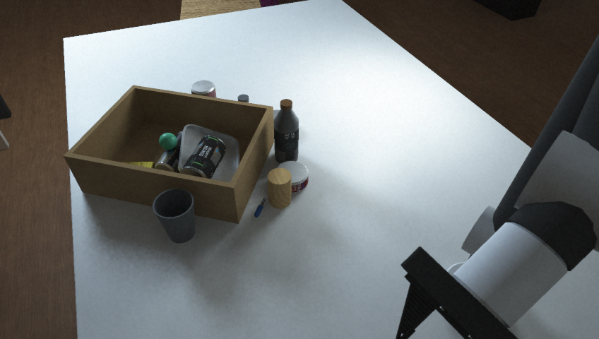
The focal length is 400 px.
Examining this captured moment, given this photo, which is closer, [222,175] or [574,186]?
[574,186]

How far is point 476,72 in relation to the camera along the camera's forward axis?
2.662m

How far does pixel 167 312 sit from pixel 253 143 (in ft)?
1.326

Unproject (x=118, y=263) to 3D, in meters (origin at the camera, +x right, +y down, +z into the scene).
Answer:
(-0.378, 0.195, 0.839)

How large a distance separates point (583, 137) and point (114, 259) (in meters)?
0.835

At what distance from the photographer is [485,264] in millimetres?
377

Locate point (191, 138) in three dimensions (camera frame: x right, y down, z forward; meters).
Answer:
(-0.277, -0.079, 1.032)

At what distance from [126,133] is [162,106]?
0.404ft

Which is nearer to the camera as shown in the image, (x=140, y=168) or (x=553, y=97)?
(x=140, y=168)

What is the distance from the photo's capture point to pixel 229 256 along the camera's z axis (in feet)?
2.807

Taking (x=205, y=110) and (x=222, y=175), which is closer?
(x=222, y=175)

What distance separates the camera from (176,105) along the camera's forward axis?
110.3 cm

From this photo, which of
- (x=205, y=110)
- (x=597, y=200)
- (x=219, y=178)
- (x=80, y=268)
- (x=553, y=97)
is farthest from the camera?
(x=553, y=97)

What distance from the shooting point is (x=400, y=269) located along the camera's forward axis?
0.841 metres

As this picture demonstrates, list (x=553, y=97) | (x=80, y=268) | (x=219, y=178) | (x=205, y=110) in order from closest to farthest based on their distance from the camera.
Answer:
(x=80, y=268) < (x=219, y=178) < (x=205, y=110) < (x=553, y=97)

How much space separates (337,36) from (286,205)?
0.915 metres

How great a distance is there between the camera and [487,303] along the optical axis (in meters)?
0.362

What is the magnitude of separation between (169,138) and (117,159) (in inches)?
7.23

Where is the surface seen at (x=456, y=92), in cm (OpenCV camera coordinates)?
(52.0, -25.6, 133.0)

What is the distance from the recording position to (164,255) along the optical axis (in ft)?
2.805

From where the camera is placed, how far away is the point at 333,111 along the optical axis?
124.0 centimetres

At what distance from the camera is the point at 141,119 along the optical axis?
1.154 meters

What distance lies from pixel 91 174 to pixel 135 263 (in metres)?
0.242
